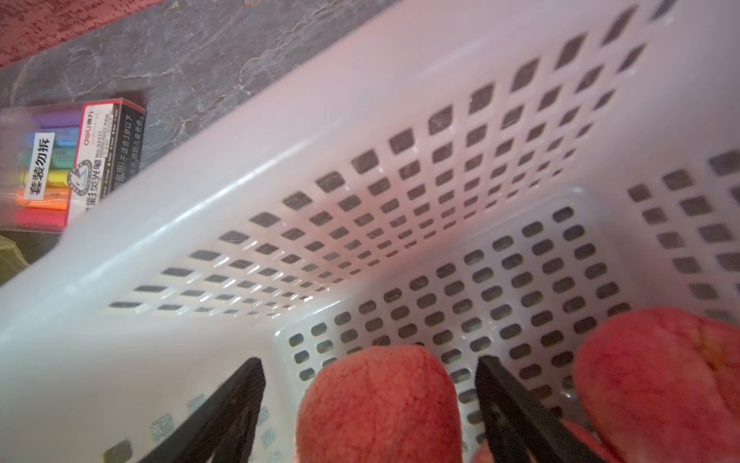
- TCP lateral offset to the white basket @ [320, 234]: 1.7 cm left
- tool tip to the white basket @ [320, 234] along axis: 1.7 cm
